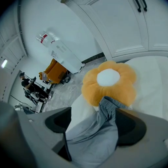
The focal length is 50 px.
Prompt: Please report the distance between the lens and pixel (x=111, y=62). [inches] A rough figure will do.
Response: 10 inches

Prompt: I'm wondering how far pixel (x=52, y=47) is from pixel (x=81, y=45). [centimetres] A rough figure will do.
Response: 58 centimetres

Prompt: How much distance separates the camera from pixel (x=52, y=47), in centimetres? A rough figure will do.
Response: 78 centimetres

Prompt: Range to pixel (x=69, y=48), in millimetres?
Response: 977 millimetres

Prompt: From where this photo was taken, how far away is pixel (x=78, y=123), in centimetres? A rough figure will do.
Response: 22 centimetres

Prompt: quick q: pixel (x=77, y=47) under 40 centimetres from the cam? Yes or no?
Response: no

